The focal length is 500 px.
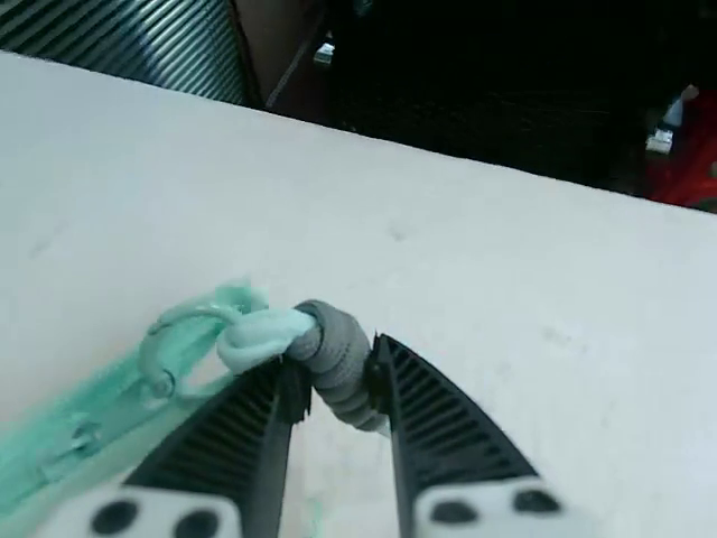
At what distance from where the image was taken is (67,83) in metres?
0.50

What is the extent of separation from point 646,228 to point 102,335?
40.9cm

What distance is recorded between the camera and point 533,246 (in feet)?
1.26

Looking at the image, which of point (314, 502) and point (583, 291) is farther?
point (583, 291)

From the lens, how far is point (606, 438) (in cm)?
30.6

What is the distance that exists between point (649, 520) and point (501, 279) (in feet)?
0.56

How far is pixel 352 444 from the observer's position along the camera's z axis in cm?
30.5

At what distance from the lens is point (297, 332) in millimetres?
122

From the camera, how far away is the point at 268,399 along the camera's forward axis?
109 mm

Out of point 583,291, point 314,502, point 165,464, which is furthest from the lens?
point 583,291

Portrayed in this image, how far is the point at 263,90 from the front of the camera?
133.2 cm

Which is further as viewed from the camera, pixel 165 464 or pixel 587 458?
pixel 587 458

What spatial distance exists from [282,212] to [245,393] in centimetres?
30.9

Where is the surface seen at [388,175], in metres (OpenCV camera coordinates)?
(0.015, -0.079, 0.427)

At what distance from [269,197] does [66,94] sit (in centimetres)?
24.6

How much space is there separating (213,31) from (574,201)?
3.210ft

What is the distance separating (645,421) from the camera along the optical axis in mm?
311

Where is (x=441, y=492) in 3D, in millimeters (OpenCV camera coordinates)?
(11, 35, 80)

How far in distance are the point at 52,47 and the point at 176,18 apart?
28.4cm

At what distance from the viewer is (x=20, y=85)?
1.627 ft

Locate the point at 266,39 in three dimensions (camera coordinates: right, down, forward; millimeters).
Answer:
(-260, -573, 1266)

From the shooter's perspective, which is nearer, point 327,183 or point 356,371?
point 356,371

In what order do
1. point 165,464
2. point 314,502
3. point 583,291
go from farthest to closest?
1. point 583,291
2. point 314,502
3. point 165,464
